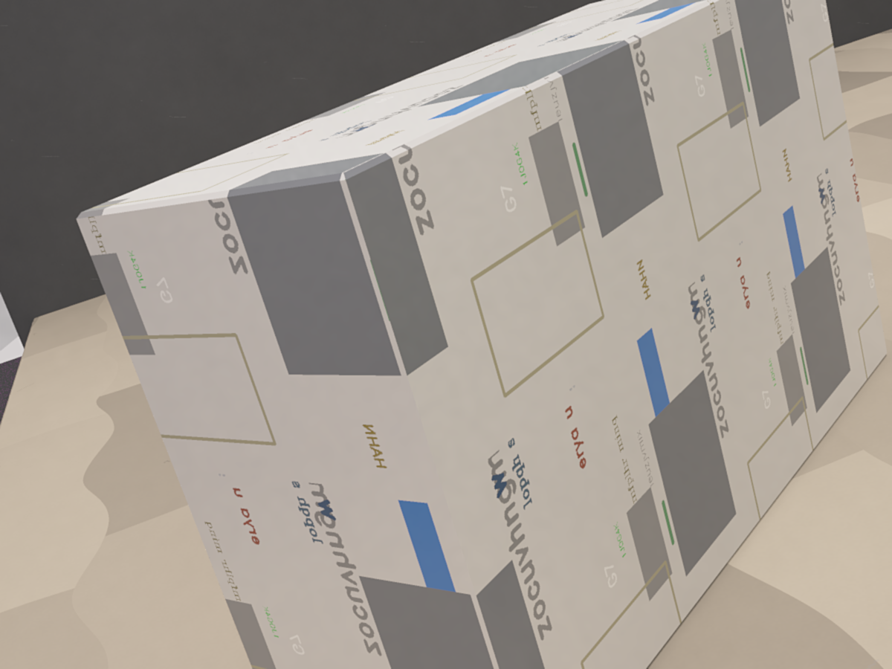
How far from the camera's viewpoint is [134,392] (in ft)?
1.517

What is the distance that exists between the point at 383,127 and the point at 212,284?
37mm

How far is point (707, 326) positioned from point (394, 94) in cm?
7.6

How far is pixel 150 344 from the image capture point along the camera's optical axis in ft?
0.628

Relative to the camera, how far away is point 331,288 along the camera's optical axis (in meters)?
0.159

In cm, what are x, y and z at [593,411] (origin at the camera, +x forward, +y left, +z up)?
(19.2, -2.5, -1.3)

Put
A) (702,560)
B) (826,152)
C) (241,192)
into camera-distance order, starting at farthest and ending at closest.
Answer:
1. (826,152)
2. (702,560)
3. (241,192)

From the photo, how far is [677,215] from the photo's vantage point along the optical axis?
8.46 inches

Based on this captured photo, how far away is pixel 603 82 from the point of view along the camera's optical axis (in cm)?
19.6

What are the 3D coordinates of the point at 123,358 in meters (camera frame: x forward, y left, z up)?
(0.518, 0.145, -0.011)

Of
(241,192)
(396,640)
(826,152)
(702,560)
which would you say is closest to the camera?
(241,192)

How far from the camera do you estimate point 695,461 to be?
0.718ft

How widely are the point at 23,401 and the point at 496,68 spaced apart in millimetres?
349

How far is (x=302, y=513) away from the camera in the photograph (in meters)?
0.185

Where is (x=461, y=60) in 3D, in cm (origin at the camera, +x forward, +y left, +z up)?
(25.5, -0.3, 6.1)

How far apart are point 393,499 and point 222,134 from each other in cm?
53.2

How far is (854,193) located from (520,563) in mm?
155

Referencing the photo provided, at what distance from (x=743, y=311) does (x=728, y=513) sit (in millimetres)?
41

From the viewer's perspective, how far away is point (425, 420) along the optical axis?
160 millimetres

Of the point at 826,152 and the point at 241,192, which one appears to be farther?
the point at 826,152

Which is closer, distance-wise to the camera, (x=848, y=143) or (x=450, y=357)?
(x=450, y=357)

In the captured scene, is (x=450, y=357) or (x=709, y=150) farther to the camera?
(x=709, y=150)

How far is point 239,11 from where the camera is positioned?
65.5 centimetres
